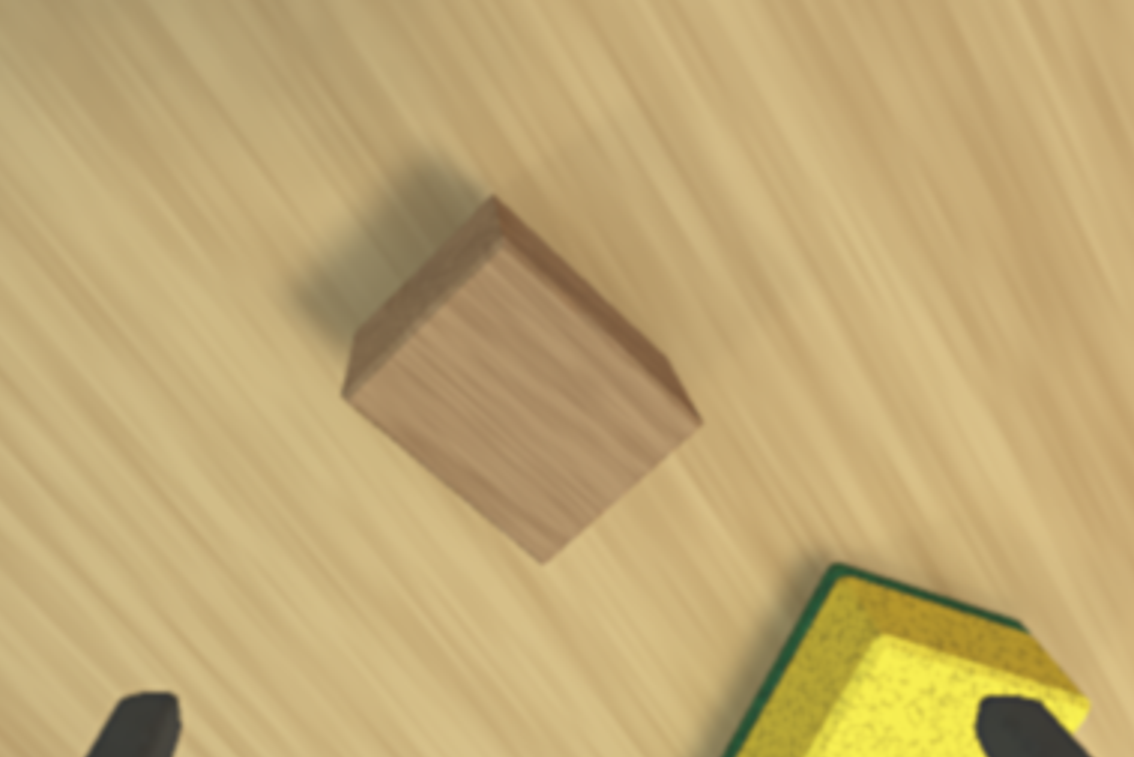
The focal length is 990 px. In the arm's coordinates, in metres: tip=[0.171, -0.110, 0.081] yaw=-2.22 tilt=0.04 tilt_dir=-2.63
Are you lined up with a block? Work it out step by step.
Block: pixel (516, 384)
Going straight down, the gripper lands at: (509, 332)
Error right in the picture ≈ 0.002 m
Error up in the picture ≈ -0.012 m
Picture right, in the arm's axes = (cos(yaw), sin(yaw)) = (cos(-2.22), sin(-2.22)) = (-0.605, -0.797)
Picture up, in the arm's axes = (-sin(yaw), cos(yaw)) = (0.797, -0.605)
Move = error right × picture right + error up × picture up = 0.002 × (-0.605, -0.797) + (-0.012) × (0.797, -0.605) = (-0.011, 0.006) m
Goal = tip + move = (0.171, -0.110) + (-0.011, 0.006) = (0.160, -0.104) m
Length of the move = √((-0.011)² + 0.006²) = 0.013 m
Lined up (within 0.02 m)? 0.013 < 0.02, so yes
